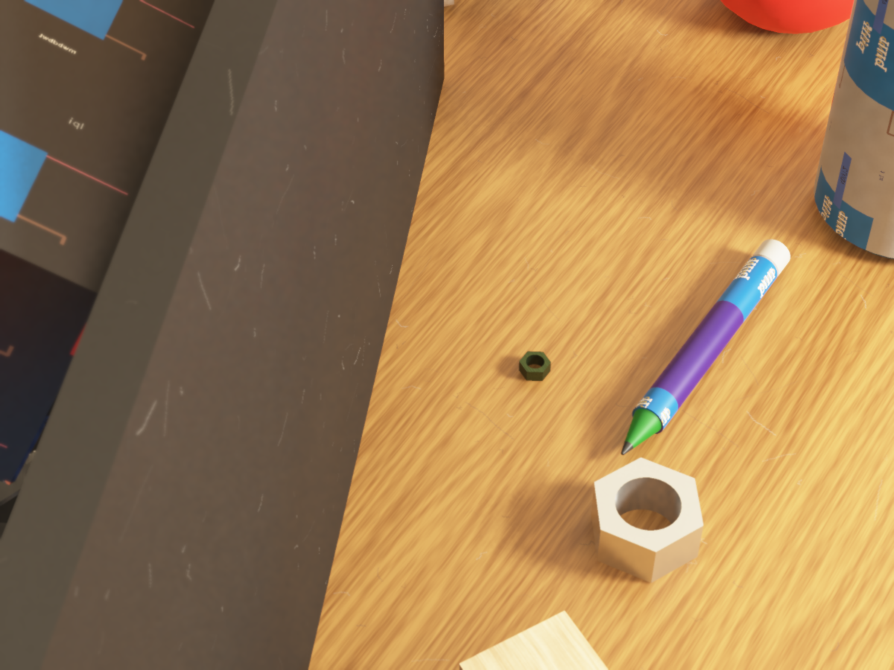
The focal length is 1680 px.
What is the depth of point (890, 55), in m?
0.56
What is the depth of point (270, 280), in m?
0.39
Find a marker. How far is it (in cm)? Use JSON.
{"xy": [705, 343], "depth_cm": 58.1}
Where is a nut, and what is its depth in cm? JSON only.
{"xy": [536, 360], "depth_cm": 58.8}
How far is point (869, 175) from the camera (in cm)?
59.8
